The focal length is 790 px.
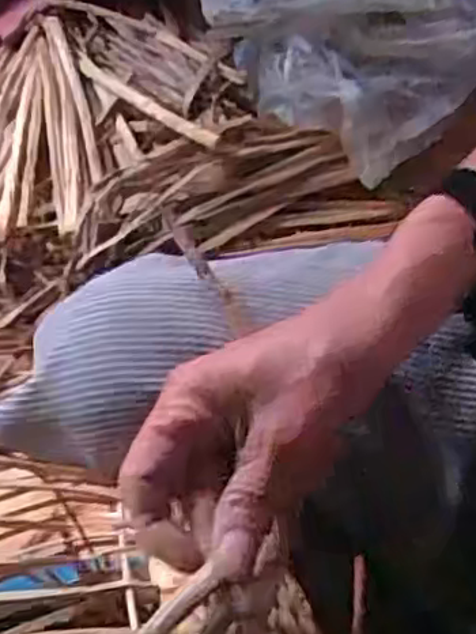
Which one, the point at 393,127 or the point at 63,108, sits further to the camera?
the point at 63,108

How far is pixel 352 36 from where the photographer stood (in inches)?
38.21

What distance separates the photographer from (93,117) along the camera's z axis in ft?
3.433

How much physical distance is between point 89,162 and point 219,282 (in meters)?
0.592

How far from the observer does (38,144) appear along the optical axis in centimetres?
102.4

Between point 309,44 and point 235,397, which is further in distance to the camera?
point 309,44

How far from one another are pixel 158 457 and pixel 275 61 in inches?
29.82

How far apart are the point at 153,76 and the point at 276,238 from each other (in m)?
0.292

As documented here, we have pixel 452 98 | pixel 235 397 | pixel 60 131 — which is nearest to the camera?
pixel 235 397

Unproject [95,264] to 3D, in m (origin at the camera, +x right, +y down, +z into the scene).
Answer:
(-0.158, -0.061, 0.911)

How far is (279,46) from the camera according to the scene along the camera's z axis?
0.988 metres

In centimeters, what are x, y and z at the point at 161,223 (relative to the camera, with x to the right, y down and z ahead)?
(-8.8, -11.1, 93.2)

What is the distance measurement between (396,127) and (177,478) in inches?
26.38

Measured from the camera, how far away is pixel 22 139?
3.405 ft

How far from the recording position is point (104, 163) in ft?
3.340

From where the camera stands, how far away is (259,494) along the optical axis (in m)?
0.345

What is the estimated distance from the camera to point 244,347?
14.46 inches

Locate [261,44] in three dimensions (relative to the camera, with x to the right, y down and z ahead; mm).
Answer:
(31, -351, 995)

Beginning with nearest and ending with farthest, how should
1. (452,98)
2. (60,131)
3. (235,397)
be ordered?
(235,397) → (452,98) → (60,131)

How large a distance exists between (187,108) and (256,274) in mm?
603

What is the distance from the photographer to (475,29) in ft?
2.831

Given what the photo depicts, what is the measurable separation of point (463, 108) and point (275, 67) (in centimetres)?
24.5

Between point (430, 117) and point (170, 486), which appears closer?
point (170, 486)
